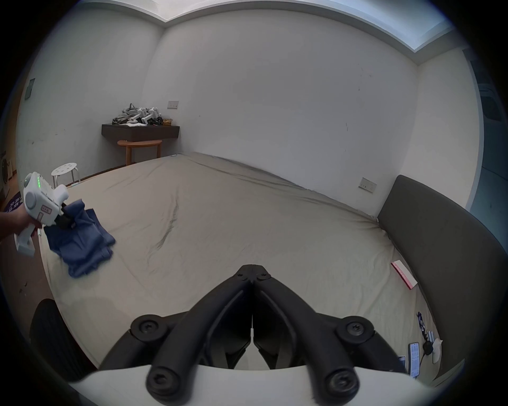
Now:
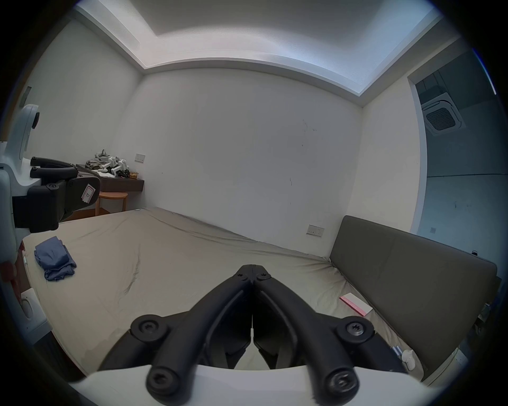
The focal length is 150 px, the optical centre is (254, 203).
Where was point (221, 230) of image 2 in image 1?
[267, 174]
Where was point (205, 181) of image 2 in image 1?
[250, 120]
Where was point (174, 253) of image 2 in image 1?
[219, 196]
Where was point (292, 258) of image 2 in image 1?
[343, 211]
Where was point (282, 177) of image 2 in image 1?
[337, 120]
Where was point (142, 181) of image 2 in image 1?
[177, 127]
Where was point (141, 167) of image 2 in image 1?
[175, 113]
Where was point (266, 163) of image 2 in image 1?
[319, 103]
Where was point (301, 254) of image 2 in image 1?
[351, 208]
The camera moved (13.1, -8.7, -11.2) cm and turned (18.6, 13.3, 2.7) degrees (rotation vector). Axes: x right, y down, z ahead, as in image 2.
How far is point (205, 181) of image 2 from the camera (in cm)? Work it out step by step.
In image 1: (250, 120)
Lens distortion: too large to triangulate
Depth by eye ≈ 144.5 cm
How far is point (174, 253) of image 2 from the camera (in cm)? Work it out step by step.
In image 1: (219, 196)
Lens distortion: too large to triangulate
Depth by eye ≈ 77.2 cm
